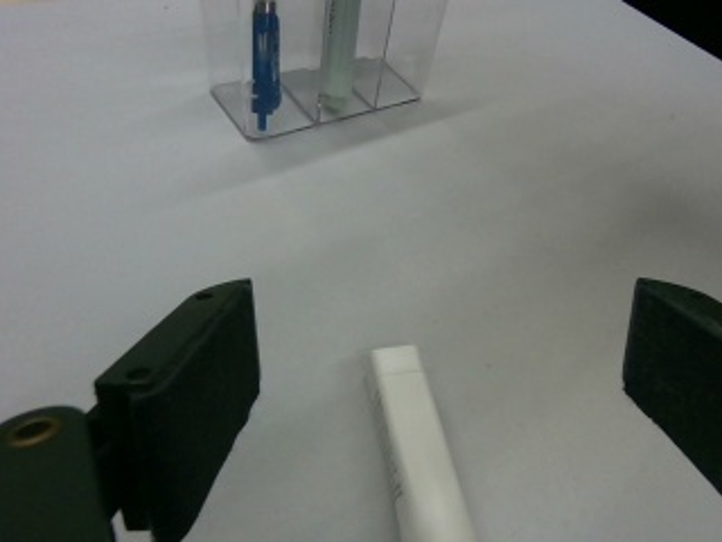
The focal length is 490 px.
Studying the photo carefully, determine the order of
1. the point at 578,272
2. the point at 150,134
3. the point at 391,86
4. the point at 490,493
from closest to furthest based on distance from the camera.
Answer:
1. the point at 490,493
2. the point at 578,272
3. the point at 150,134
4. the point at 391,86

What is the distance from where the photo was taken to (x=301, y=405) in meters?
0.191

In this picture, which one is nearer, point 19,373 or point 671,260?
point 19,373

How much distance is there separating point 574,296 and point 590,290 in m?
0.012

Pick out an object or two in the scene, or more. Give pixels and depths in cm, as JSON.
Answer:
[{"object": "white marker", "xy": [418, 450], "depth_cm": 16.4}]

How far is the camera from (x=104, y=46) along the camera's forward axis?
1.052 ft

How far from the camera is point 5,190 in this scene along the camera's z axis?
23.8cm

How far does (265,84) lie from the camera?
0.842ft

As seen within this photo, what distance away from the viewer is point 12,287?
8.17 inches

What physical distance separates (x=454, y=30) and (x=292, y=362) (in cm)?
33.5

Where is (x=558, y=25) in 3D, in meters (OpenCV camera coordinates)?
(0.187, -0.232, 0.447)

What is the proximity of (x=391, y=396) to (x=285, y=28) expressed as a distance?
17.9cm

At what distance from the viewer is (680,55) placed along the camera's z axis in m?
0.453

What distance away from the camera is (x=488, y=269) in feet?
0.809

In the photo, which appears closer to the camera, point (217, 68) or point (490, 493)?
point (490, 493)

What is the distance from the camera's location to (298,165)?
276mm

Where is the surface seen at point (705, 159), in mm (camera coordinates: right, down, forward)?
(255, -83, 341)

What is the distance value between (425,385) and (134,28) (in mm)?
311
